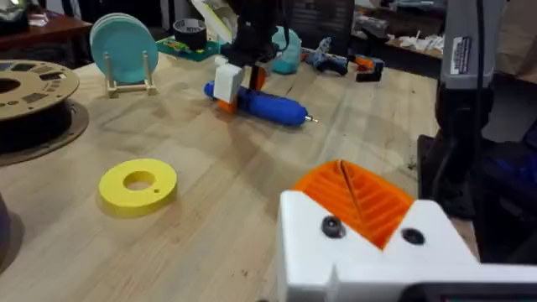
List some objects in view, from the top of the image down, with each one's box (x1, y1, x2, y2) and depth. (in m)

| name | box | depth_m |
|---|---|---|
| teal plate | [91, 18, 159, 83] | 0.575 |
| tape roll | [173, 18, 207, 50] | 0.781 |
| green tray | [157, 36, 220, 62] | 0.781 |
| cardboard filament spool | [0, 60, 89, 165] | 0.412 |
| yellow ring | [99, 159, 177, 217] | 0.347 |

